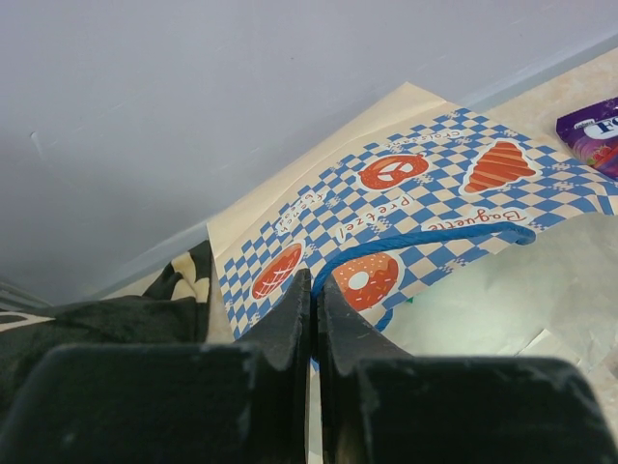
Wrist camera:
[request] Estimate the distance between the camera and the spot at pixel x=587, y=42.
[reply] 53.2 cm.
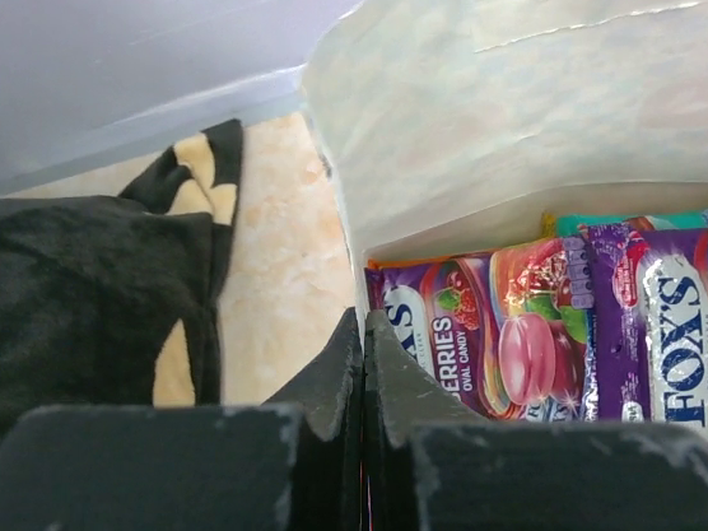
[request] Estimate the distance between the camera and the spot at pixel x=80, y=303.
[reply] 31.1 cm.
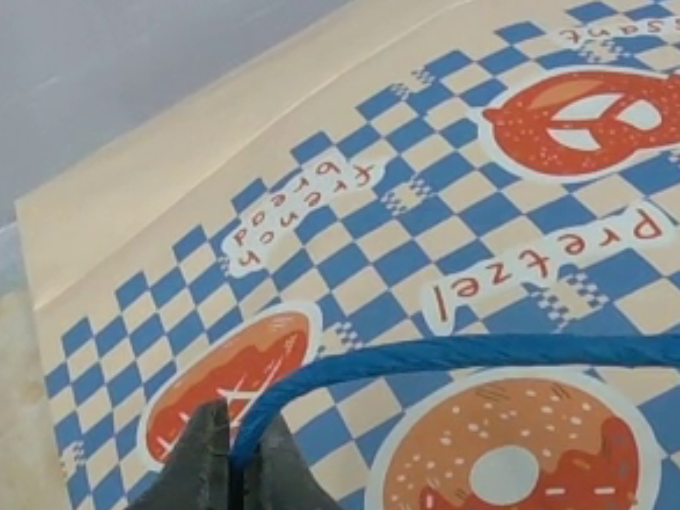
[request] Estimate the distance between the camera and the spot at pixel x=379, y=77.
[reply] 31.1 cm.
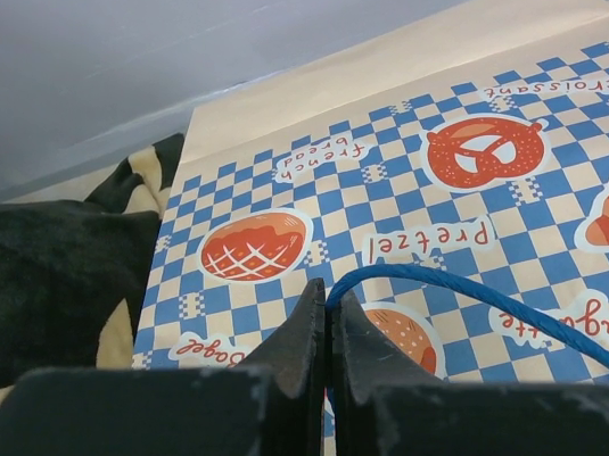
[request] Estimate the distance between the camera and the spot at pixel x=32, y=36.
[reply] 40.1 cm.
